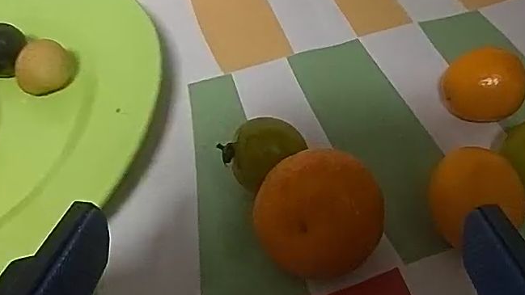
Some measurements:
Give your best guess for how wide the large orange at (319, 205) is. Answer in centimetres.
3.9
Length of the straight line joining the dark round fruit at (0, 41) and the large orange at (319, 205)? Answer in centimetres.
18.3
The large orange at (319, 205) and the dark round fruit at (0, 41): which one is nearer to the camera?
large orange
